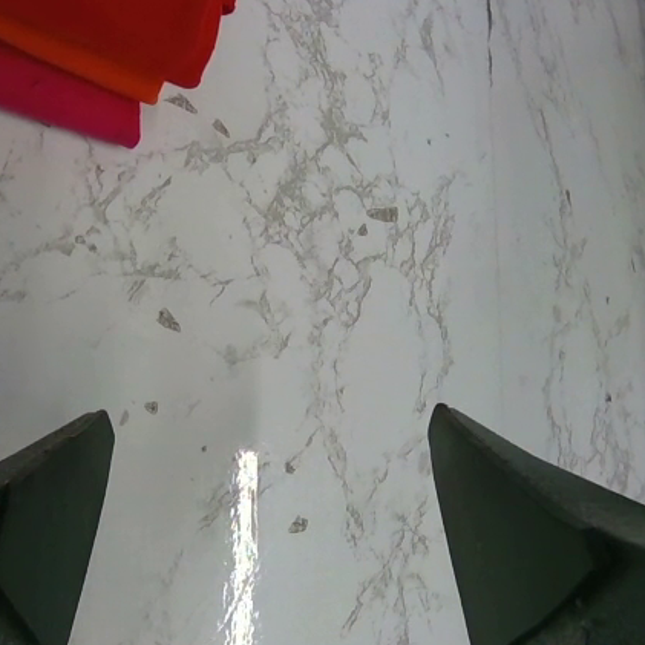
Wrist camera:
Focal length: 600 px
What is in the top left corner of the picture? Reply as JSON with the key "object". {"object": "layered fabric"}
Is the point near (81,17) positioned to the left or right of the gripper in this frame? That's left.
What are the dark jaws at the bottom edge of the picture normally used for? They are used for gripping and picking up objects.
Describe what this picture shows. Two dark gripper fingers are held over a shiny white surface with grey marble-like veins, with layers of red, orange and pink fabric at one corner.
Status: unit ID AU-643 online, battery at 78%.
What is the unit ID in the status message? AU-643
